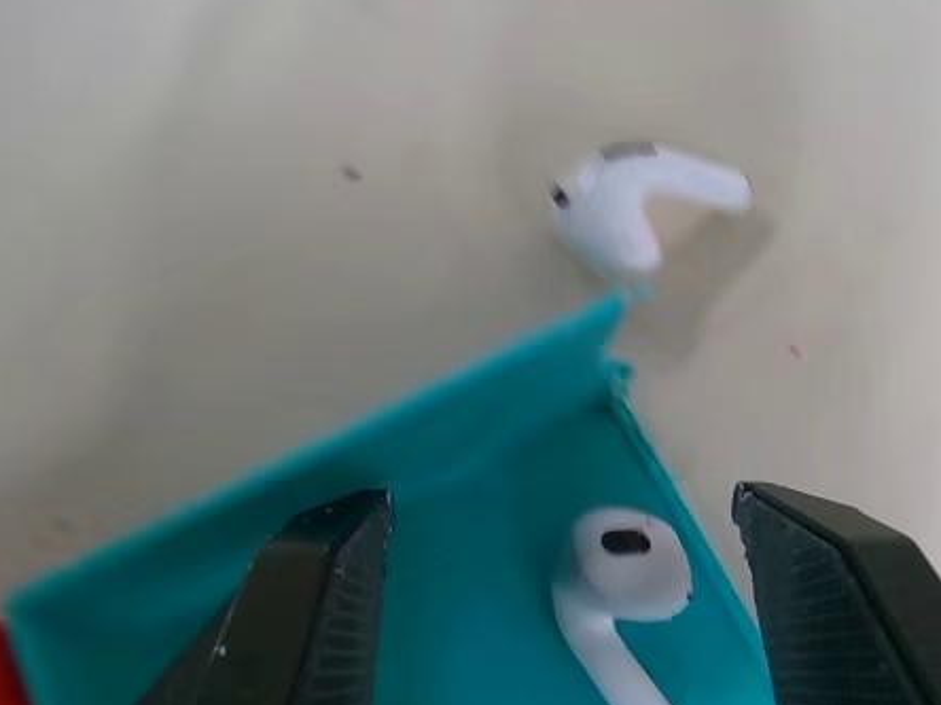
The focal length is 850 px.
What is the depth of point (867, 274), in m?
0.136
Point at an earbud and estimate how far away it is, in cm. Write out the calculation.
Location: (605, 225)
Edge pixels: (570, 245), (706, 159)
Apparent size = sqrt((706 - 570)^2 + (245 - 159)^2) = 161 px
True size: about 2.7 cm
Distance from the camera = focal length * true size / apparent size = 850 * 2.7 / 161 = 14.3 cm
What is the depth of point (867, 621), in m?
0.069
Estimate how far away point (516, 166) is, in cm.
13.7
